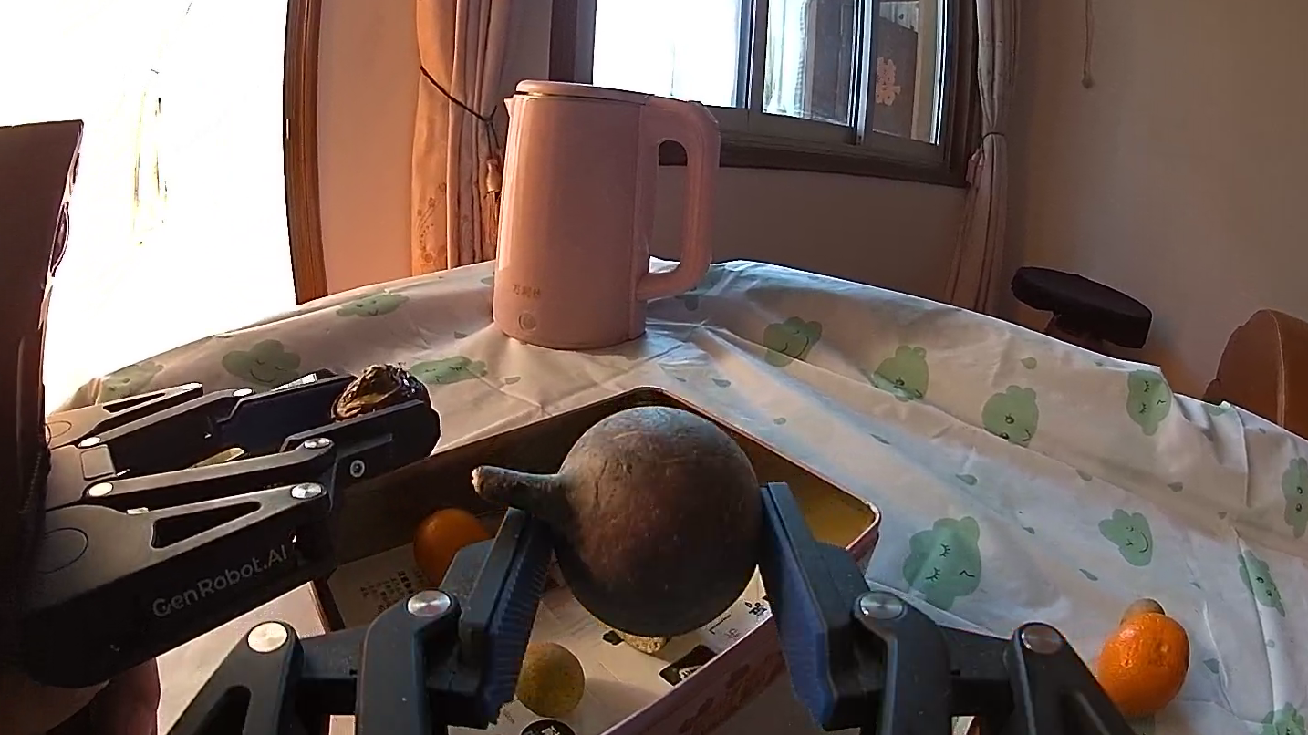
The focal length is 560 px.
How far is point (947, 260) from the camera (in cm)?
211.6
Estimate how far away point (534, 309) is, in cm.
45.4
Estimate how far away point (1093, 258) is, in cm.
183.7
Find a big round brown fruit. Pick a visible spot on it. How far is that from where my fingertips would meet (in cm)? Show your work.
Where the fingertips would meet: at (654, 505), depth ≈ 12.9 cm
Big round brown fruit: at (650, 506), depth ≈ 9.7 cm
Forward = object depth − fingertip depth = 9.7 − 12.9 = -3.2 cm
Right of the fingertips ≈ -0.1 cm
Down from the fingertips ≈ -0.9 cm
Total distance = √(forward² + right² + down²) = √((-3.2)² + (-0.1)² + (-0.9)²) = 3.3 cm
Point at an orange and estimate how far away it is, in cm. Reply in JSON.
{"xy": [448, 531], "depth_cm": 20.6}
